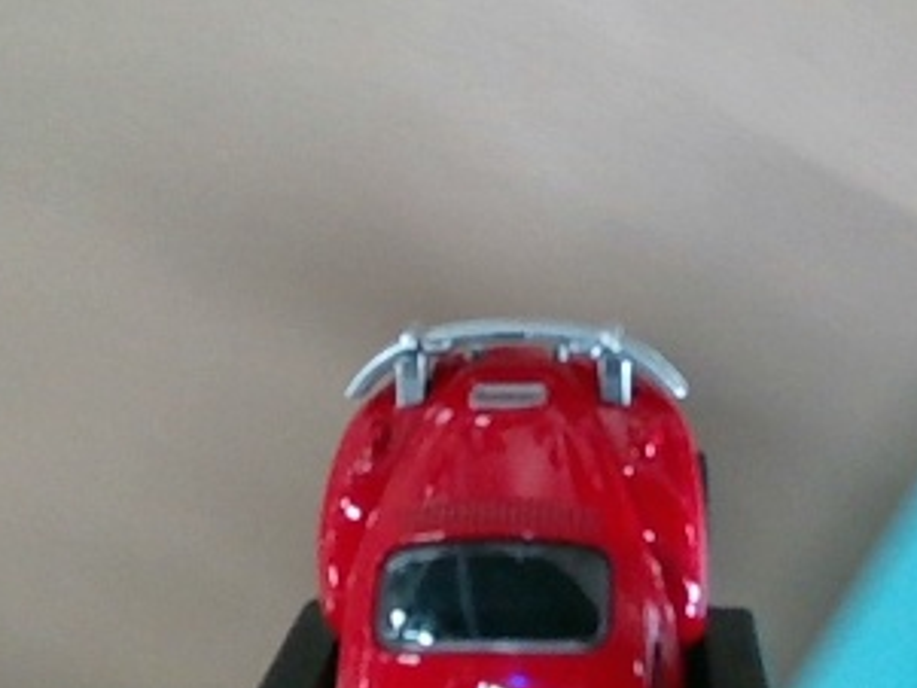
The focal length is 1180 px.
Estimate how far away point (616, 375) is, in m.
0.15
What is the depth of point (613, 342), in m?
0.15
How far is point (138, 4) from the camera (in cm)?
33.3
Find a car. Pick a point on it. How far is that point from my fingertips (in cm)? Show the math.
Where the fingertips would meet: at (536, 674), depth ≈ 16.4 cm
Car: at (516, 506), depth ≈ 13.2 cm
Forward = object depth − fingertip depth = 13.2 − 16.4 = -3.2 cm
Right of the fingertips ≈ 0.0 cm
Down from the fingertips ≈ -3.1 cm
Total distance = √(forward² + right² + down²) = √((-3.2)² + 0.0² + (-3.1)²) = 4.5 cm
